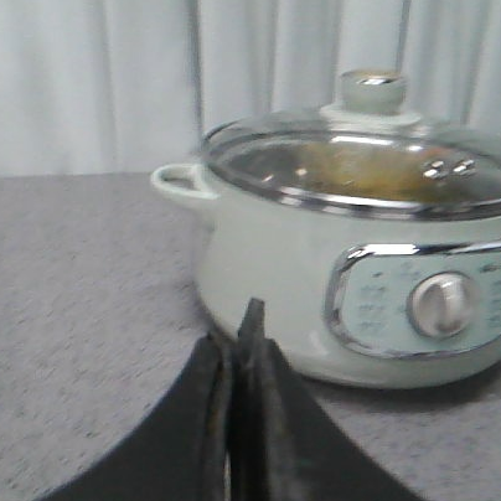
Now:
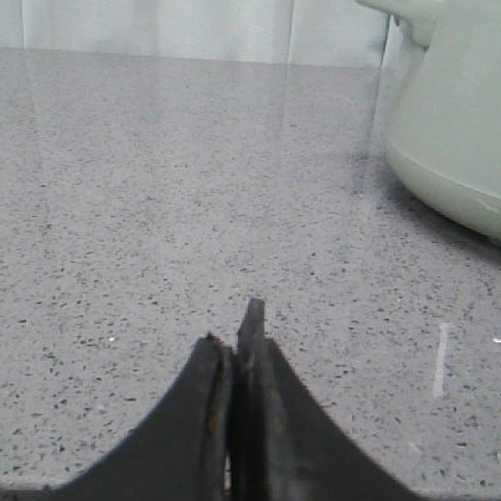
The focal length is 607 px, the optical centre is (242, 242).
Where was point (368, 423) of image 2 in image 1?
out of view
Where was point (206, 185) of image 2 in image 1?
[50, 346]
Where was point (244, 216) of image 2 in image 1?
[86, 378]
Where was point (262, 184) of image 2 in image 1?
[100, 335]
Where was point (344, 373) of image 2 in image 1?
out of view
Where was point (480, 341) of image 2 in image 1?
hidden
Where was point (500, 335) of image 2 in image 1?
hidden
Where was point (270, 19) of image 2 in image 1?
[96, 134]
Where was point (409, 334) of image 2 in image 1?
hidden
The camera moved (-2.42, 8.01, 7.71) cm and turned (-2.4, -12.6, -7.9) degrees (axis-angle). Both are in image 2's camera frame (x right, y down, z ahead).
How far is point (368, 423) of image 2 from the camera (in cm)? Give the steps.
Match in image 1: out of view, so can't triangulate
Depth by eye ≈ 20.8 cm
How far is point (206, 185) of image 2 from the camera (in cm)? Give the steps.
Match in image 1: (50, 346)
Lens distortion: small
Corrected for the turn = (50, 346) rotated by (2.4, 12.6, 7.9) degrees = (180, 299)
Disparity in y = 299 - 185 = 114 px
Pixels from centre = 299 - 242 = 57 px
Depth = (focal length × move down - pixels from centre × move ahead) / disparity = (607 × 8.01 - 57 × 7.71) / 114 = (4862.07 - 439.47) / 114 = 4422.6 / 114 = 38.8 cm
